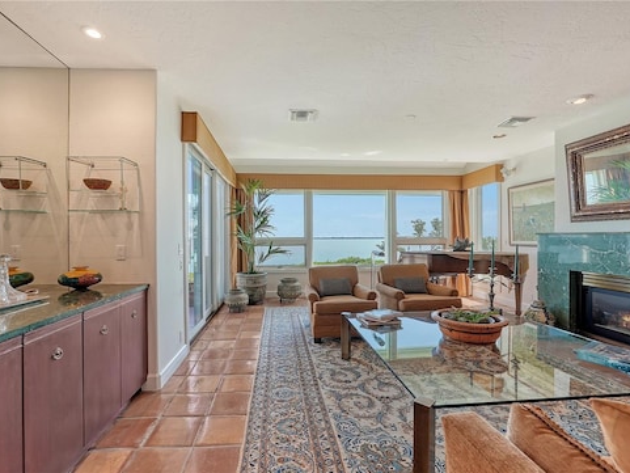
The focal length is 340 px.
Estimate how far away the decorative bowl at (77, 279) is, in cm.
221.5
